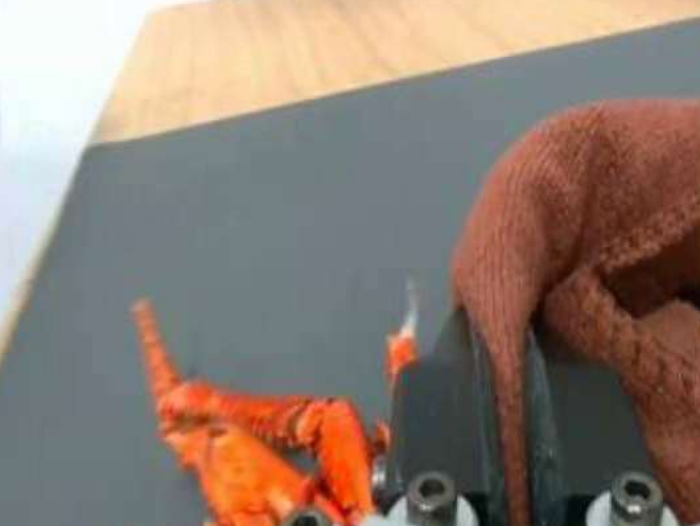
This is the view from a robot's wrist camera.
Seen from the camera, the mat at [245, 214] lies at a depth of 28 centimetres.
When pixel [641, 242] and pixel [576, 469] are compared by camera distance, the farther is pixel [641, 242].
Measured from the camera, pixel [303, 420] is 16 centimetres away.
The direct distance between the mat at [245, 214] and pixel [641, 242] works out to 19 centimetres.
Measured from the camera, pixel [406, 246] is 24 centimetres away.
